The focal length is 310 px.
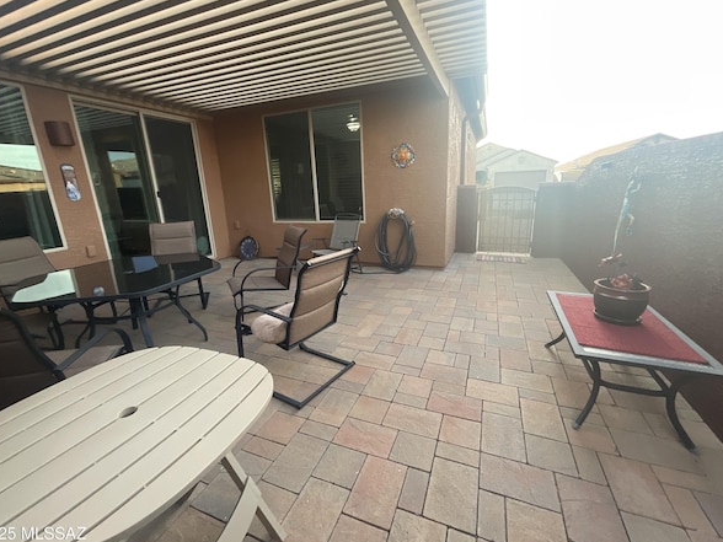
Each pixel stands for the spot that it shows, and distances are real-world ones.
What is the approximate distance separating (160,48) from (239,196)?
10.0 feet

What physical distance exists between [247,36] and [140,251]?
12.0 feet

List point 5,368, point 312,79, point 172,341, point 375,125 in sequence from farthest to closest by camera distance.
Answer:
point 375,125, point 312,79, point 172,341, point 5,368

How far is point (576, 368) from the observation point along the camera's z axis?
219 centimetres

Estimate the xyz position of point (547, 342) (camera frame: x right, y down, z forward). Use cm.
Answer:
(151, 58, 254)

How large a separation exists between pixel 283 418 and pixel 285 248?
5.80 feet

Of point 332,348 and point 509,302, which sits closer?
point 332,348

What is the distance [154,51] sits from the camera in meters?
3.09

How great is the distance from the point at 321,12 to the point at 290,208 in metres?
3.49

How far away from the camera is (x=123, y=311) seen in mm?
3518

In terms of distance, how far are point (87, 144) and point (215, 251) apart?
2.48 meters

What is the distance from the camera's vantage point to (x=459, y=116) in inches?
222

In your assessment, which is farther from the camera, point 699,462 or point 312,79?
point 312,79

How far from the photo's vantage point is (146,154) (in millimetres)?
4733

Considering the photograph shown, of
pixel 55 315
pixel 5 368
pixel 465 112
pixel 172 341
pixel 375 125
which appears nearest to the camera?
pixel 5 368

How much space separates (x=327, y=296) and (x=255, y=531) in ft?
3.92

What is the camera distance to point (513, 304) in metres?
3.37

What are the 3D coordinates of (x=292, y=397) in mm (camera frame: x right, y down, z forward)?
(-434, 789, 1950)

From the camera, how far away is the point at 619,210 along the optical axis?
304 centimetres

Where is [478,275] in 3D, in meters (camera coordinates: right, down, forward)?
(1.68, 0.07, 4.47)

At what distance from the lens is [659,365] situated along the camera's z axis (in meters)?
1.46

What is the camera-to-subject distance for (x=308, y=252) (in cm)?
524
